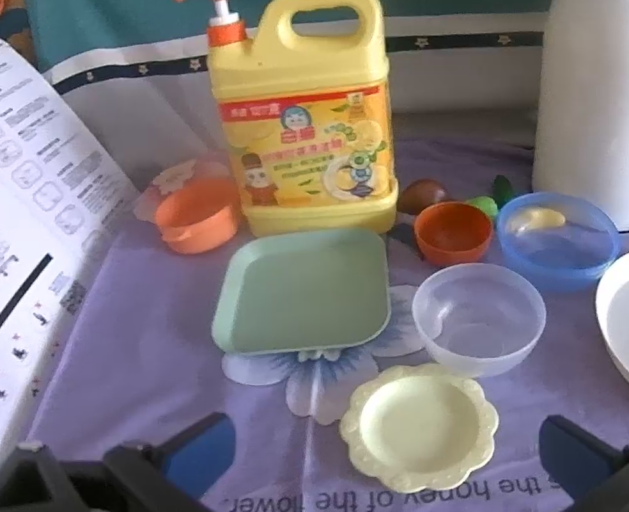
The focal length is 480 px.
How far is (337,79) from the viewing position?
35.9 cm

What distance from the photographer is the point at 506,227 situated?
385 millimetres

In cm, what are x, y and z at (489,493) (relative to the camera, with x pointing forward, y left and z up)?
(23.7, -9.9, -13.8)

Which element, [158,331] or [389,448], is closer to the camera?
[389,448]

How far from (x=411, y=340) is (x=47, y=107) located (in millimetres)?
593

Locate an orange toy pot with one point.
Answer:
(195,215)

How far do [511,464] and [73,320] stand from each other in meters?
0.42

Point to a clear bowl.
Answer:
[478,319]

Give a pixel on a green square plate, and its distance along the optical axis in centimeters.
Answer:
(304, 288), 41.1 centimeters

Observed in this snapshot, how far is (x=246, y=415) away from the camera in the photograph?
1.051 feet

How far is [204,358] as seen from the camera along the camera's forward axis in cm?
36.9

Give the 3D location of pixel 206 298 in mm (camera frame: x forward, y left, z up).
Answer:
(427, 99, -37)

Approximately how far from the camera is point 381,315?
356 millimetres

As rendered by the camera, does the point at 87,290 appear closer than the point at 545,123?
No

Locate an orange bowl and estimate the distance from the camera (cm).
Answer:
[452, 231], 41.1 cm

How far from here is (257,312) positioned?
0.40 meters

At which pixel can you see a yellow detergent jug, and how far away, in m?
(307, 116), 0.381 m

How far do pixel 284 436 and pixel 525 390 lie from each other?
16.7cm

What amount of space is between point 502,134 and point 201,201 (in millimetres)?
364

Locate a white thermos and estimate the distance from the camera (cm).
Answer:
(611, 64), 32.4 cm

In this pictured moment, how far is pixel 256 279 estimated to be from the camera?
432mm

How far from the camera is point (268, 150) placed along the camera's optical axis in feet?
1.34
